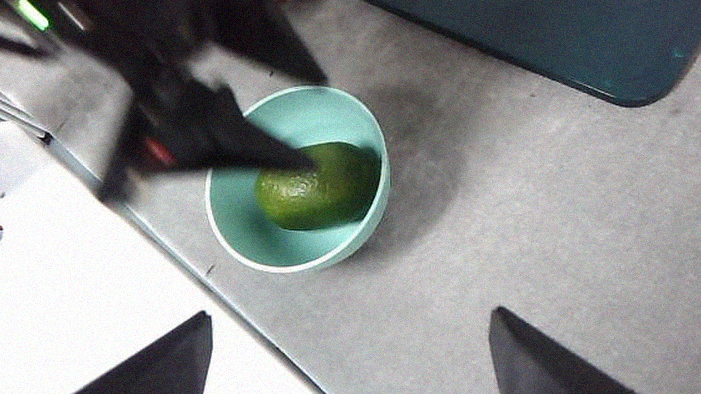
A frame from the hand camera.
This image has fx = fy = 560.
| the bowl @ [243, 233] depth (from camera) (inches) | 13.9 |
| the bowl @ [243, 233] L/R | left |
